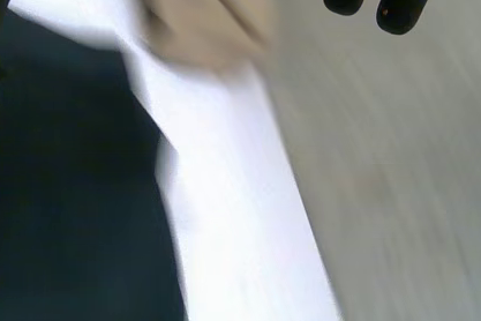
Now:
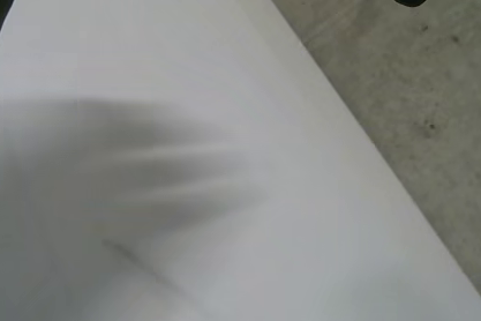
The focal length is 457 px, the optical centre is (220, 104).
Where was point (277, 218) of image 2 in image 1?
out of view
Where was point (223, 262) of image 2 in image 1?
out of view
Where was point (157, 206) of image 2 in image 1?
out of view
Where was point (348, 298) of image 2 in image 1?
out of view
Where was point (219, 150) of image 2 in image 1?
out of view
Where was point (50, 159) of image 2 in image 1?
out of view
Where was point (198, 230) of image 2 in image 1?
out of view
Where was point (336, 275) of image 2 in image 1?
out of view
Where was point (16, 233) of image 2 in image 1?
out of view
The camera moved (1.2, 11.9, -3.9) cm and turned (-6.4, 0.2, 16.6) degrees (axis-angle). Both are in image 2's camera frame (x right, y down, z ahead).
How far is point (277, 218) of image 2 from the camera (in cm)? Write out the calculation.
In image 1: out of view, so can't triangulate
Depth ≈ 30.2 cm
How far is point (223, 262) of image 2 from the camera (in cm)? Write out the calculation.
In image 1: out of view, so can't triangulate
Depth ≈ 23.3 cm
